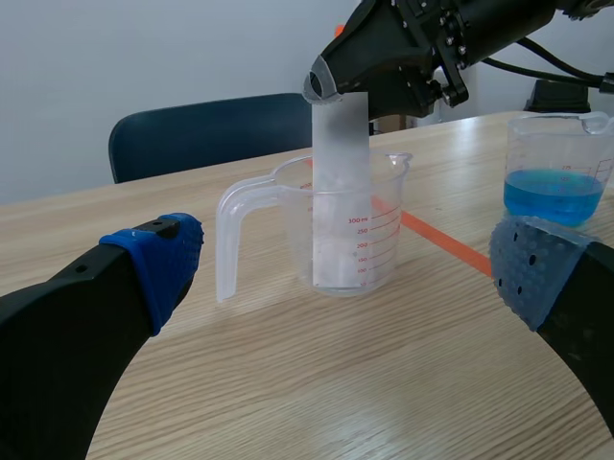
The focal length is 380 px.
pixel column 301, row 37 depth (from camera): 1.324 metres
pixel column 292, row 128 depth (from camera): 0.801 metres
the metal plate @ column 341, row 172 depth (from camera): 0.287 metres
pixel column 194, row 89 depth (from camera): 1.228 metres
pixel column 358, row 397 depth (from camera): 0.197 metres
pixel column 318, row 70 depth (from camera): 0.248 metres
